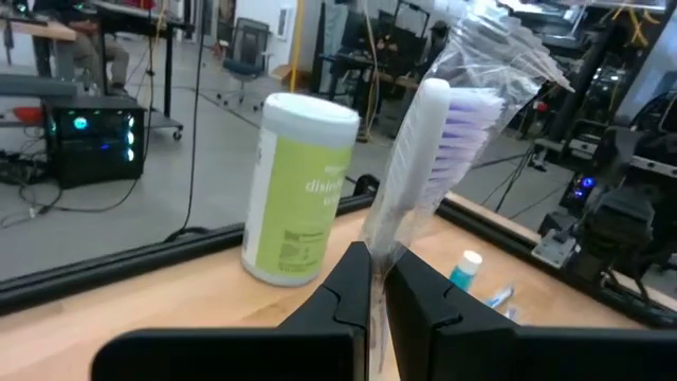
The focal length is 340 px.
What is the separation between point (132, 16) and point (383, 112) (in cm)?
344.3

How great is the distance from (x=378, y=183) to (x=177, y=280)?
44.6 cm

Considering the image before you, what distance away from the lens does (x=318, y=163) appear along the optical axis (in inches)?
14.01

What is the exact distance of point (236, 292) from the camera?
0.398 m

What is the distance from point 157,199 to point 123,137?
0.470m

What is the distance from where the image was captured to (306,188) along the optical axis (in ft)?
1.201

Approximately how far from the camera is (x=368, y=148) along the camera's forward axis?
4308 mm

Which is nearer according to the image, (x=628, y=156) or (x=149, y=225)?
(x=628, y=156)

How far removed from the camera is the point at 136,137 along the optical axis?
2.261m

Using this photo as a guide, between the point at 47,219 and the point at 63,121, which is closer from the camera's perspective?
the point at 47,219

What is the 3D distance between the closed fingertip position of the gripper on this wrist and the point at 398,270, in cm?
2.5

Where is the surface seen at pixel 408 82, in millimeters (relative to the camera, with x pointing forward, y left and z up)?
(4863, -960, 1590)

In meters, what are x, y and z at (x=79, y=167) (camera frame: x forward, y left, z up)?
(2.081, 1.603, 0.161)

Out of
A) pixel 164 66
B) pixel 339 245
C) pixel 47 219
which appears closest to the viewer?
pixel 339 245

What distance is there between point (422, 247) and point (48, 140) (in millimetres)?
2362

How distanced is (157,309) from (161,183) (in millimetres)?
2286

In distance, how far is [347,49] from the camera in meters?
4.549

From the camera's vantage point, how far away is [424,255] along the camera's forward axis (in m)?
0.572

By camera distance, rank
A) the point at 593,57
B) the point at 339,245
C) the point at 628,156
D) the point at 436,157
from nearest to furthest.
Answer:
the point at 436,157
the point at 628,156
the point at 339,245
the point at 593,57

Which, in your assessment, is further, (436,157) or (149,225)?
(149,225)

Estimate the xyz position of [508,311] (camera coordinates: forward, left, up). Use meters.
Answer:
(0.480, -0.235, -0.166)

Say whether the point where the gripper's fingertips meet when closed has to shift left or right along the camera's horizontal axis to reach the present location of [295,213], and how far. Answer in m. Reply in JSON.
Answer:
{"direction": "left", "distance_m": 0.060}

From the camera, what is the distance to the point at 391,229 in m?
0.091

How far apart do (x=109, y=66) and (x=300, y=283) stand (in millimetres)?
3402

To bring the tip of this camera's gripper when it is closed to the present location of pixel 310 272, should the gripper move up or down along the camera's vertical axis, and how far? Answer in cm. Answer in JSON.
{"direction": "down", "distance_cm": 7.9}

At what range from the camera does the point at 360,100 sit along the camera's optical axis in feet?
16.218

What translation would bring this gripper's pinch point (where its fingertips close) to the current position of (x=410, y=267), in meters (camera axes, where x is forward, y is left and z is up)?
(-0.024, -0.007, 0.001)
